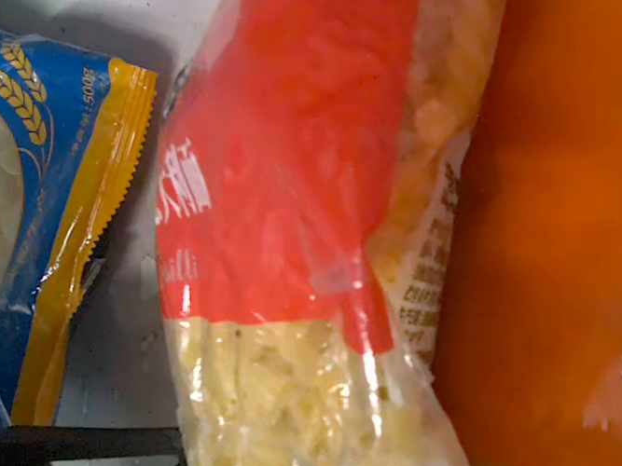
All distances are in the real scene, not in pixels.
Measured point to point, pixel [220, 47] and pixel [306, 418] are 7 centimetres apart.
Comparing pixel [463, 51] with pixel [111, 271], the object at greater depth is pixel [111, 271].
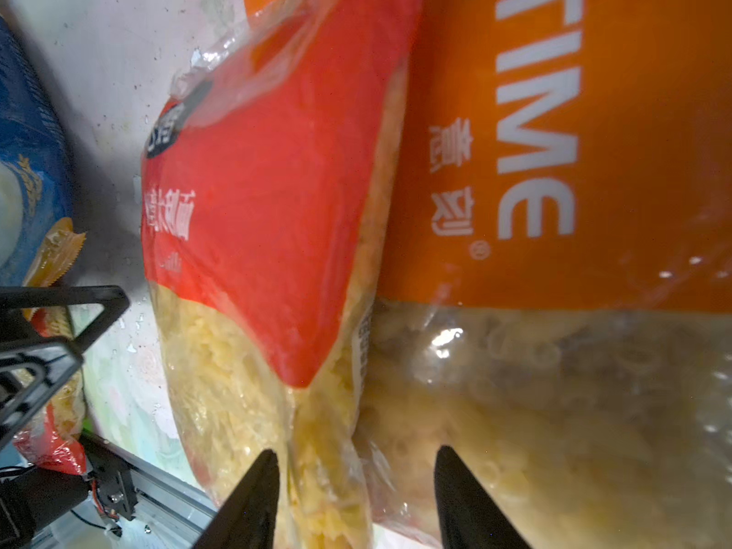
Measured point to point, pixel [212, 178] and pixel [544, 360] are 11 centimetres apart.
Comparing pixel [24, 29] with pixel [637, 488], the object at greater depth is pixel [24, 29].
